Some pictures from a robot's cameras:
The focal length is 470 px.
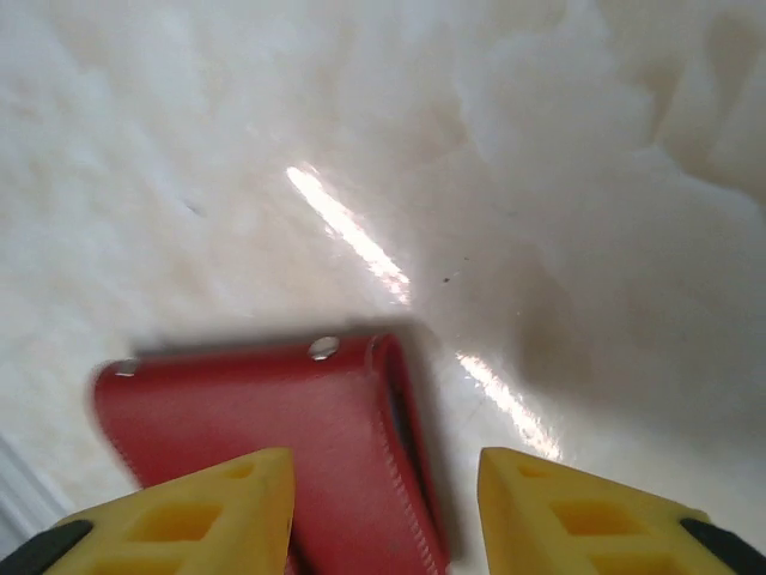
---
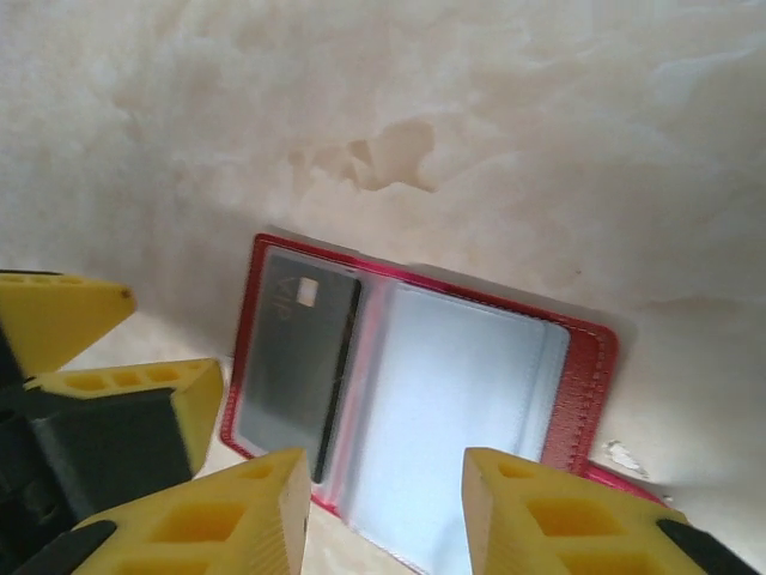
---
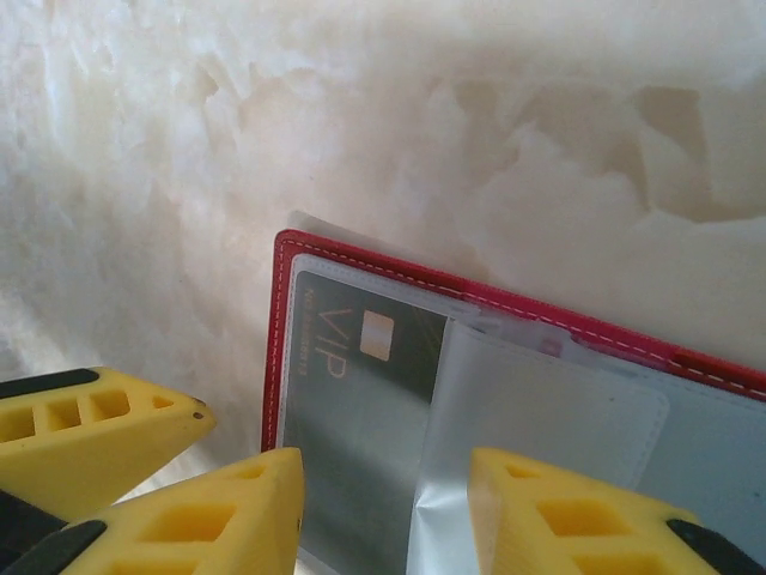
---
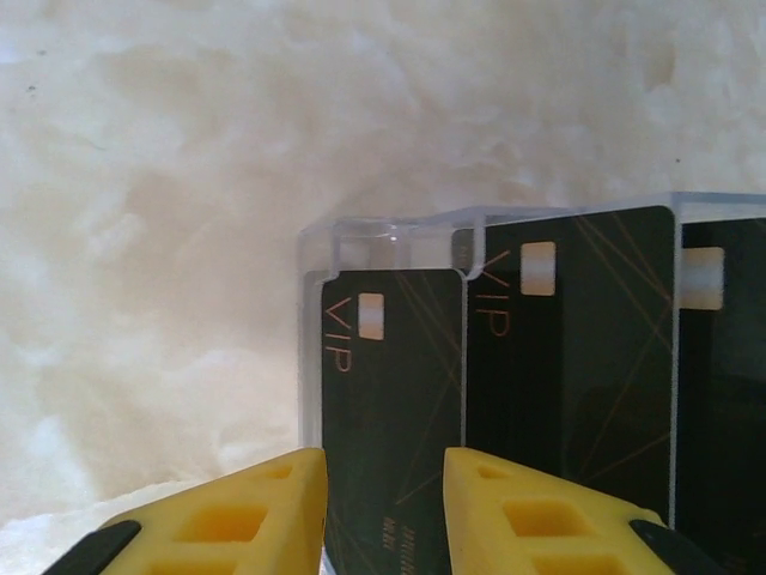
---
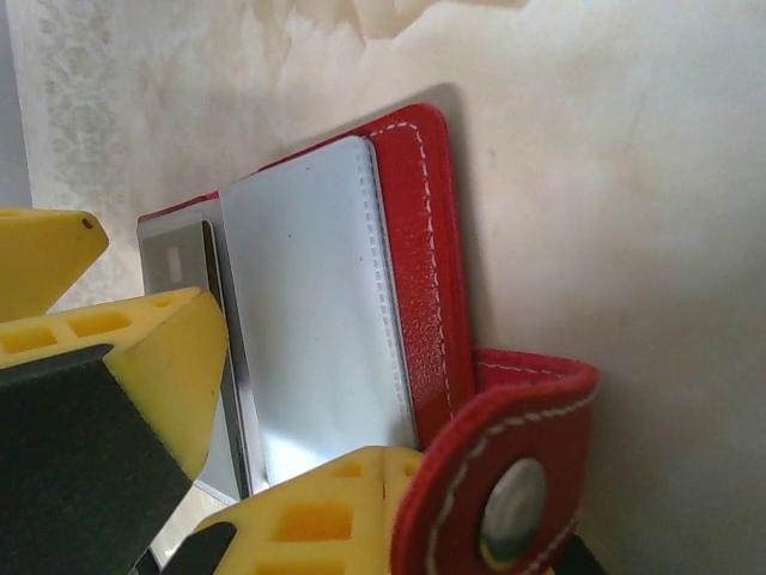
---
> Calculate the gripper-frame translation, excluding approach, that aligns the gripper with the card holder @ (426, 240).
0.007 m to the right / 0.045 m up
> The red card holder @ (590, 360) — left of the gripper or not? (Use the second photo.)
No
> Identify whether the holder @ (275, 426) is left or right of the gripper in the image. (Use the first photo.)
Left
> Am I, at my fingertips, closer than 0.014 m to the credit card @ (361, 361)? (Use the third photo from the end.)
No
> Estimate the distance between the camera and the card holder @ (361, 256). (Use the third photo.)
0.123 m
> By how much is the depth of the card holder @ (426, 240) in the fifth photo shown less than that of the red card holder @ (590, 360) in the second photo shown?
0.057 m
